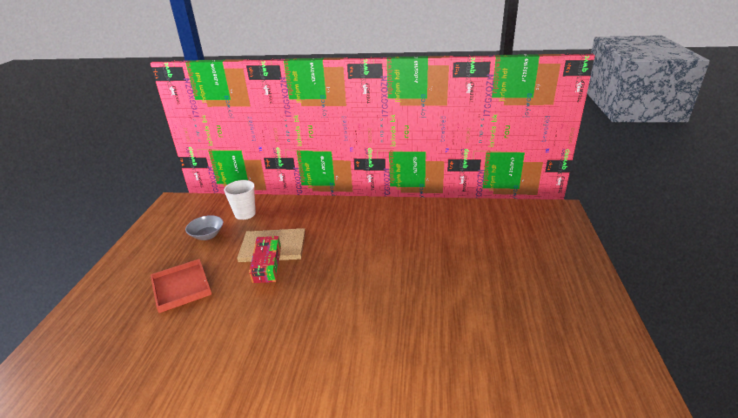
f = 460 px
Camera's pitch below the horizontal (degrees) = 33°
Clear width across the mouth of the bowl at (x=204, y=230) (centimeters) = 8 cm
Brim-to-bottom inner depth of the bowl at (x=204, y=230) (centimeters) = 2 cm
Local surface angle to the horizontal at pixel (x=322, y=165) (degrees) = 90°
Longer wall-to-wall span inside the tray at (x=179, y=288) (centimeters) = 10 cm
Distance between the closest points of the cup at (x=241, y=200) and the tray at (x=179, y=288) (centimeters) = 17 cm
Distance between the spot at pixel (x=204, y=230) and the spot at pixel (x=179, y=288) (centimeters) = 21 cm
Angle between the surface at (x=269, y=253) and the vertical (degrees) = 81°
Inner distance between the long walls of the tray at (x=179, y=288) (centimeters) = 9 cm
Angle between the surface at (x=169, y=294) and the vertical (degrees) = 90°
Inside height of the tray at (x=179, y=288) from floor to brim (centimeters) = 1 cm
